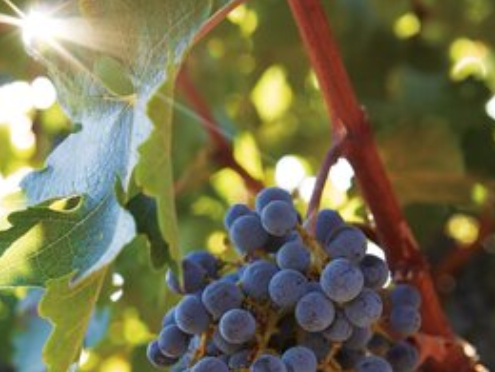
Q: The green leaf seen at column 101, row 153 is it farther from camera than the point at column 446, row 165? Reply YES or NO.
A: NO
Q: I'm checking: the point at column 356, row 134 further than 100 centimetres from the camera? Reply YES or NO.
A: NO
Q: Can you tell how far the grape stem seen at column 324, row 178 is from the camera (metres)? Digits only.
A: 0.435
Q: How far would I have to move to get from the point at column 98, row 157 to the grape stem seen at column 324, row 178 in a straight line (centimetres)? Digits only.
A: 5.7
